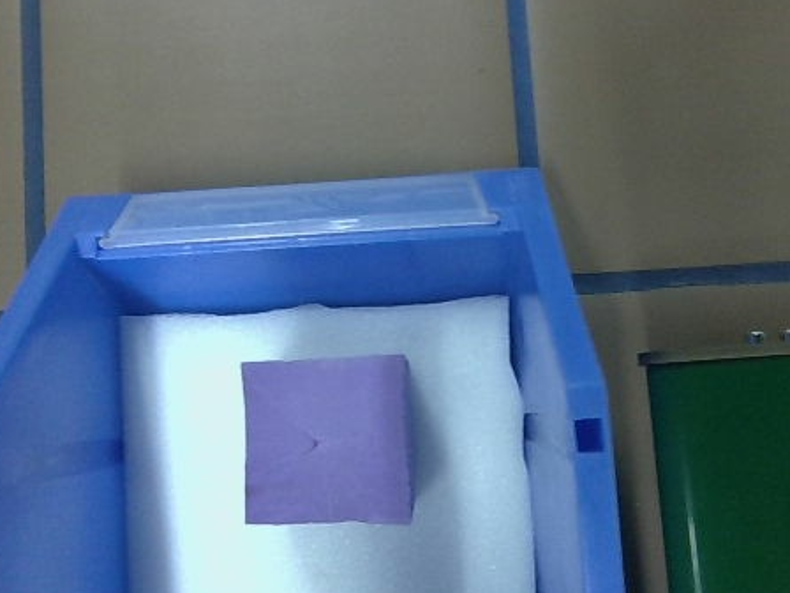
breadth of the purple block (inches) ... 2
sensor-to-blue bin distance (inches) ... 11
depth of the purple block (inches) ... 11
